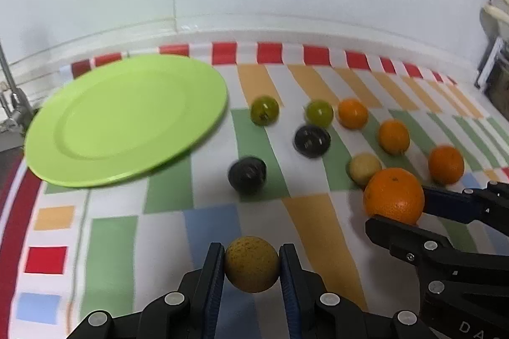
From the camera's view, can you rule out the orange seen at <393, 194> being to the right of the small yellow-brown fruit seen at <250, 263>?
=> no
Between the claim that the orange seen at <393, 194> is further left than the small yellow-brown fruit seen at <250, 263> and the claim that the small yellow-brown fruit seen at <250, 263> is further left than the orange seen at <393, 194>, which is mistaken, the first claim or the second claim?
=> the first claim
If you read the image row by row starting at the bottom edge, which of the orange seen at <393, 194> or the small yellow-brown fruit seen at <250, 263> comes up first?
=> the small yellow-brown fruit
Ranking the objects by how close they appear to the image's bottom edge, closest first, does the small yellow-brown fruit seen at <250, 263> rank above the orange seen at <393, 194>?
=> yes
Does hugging the right side of the frame give more or less clearance from the lime-green plate seen at <129, 115> than hugging the left side?
=> more
